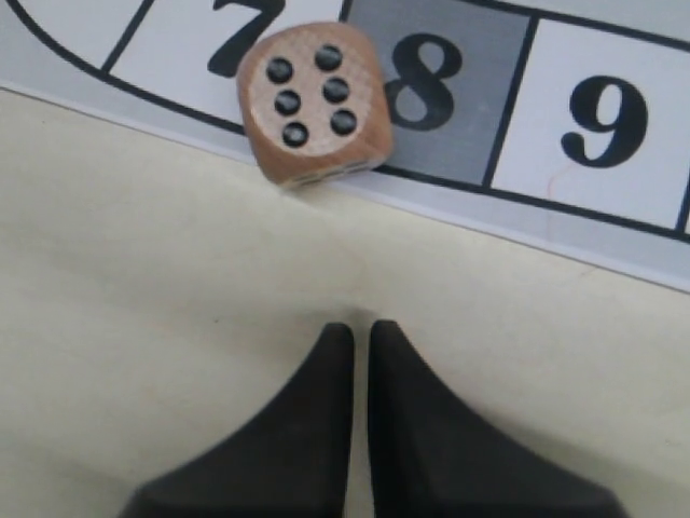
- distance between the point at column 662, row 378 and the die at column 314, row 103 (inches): 4.1
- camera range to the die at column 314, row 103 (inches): 4.2
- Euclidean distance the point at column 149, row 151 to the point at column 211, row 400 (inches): 2.5
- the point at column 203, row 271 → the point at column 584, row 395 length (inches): 3.9
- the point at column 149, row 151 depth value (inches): 5.3
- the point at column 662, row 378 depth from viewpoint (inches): 5.0
